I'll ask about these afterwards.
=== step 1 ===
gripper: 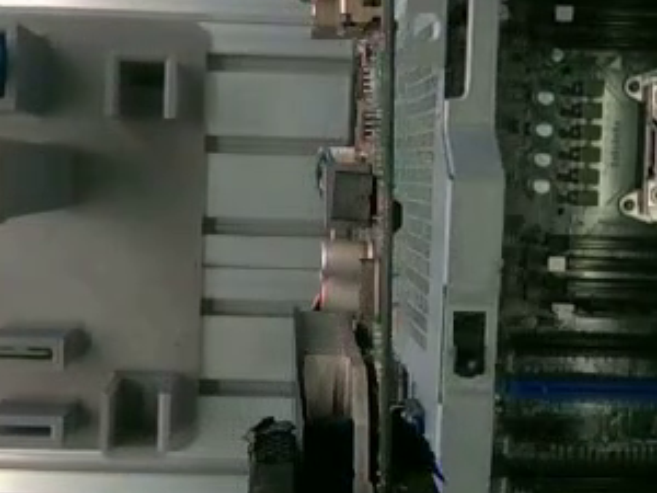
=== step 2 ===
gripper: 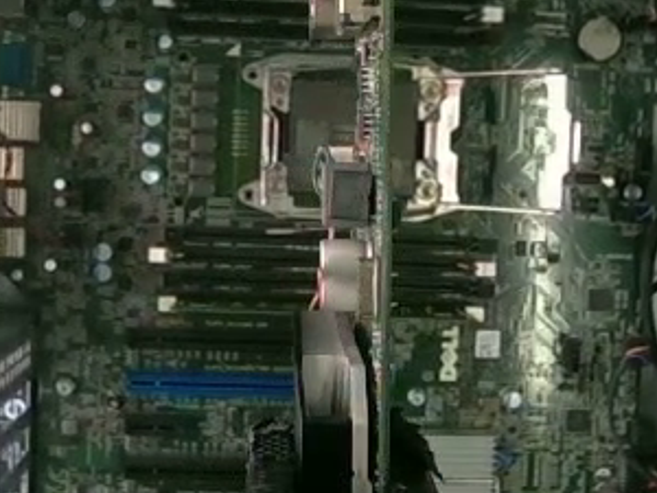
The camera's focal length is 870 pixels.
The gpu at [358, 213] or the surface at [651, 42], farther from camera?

The surface at [651, 42].

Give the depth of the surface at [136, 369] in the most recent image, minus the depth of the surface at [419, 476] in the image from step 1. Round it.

27 cm.

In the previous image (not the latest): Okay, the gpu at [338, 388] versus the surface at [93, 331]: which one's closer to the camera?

The gpu at [338, 388].

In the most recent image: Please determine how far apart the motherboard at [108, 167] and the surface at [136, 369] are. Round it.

9 cm.

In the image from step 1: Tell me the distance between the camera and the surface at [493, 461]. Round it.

42 cm.

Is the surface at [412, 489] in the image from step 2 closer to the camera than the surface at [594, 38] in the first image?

Yes.

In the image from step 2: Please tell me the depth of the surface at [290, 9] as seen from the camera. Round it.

39 cm.

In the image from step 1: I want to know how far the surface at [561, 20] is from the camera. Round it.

39 cm.

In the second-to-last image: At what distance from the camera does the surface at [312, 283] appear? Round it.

43 cm.

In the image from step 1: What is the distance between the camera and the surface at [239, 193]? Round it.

42 cm.

